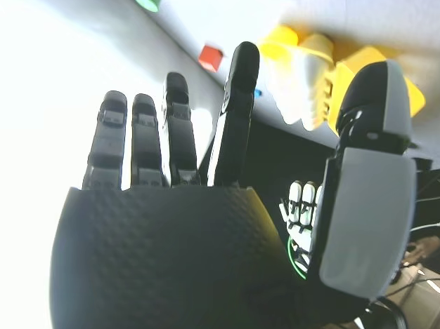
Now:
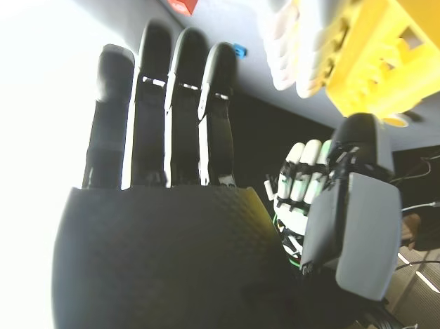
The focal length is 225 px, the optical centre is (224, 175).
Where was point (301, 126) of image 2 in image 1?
[312, 153]
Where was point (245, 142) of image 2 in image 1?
[261, 167]
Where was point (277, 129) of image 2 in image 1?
[290, 156]
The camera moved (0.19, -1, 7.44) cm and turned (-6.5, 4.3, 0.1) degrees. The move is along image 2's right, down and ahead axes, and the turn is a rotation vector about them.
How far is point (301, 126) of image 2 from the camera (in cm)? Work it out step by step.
Match in image 1: (312, 153)
Lens distortion: small
Without the rotation = (312, 153) rotated by (6.5, -4.3, -0.1) degrees = (294, 128)
Shift in x = 294 - 301 = -7 px, too small to triangulate
Estimated depth ≈ 81.2 cm
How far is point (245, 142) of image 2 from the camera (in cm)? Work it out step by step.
Match in image 1: (261, 167)
Lens distortion: small
Without the rotation = (261, 167) rotated by (6.5, -4.3, -0.1) degrees = (244, 141)
Shift in x = 244 - 245 = -1 px, too small to triangulate
Estimated depth ≈ 81.2 cm
